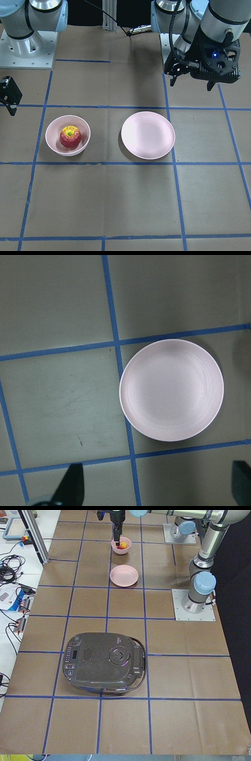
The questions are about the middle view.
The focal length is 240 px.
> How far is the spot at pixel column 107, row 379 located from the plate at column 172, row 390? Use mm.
Around 130 mm
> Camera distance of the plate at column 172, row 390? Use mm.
Around 479 mm
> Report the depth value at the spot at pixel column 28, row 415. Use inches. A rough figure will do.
Around 20 in
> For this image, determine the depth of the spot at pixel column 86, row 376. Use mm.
Around 482 mm
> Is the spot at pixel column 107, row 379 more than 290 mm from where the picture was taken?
Yes
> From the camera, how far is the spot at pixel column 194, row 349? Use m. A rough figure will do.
Around 0.45 m
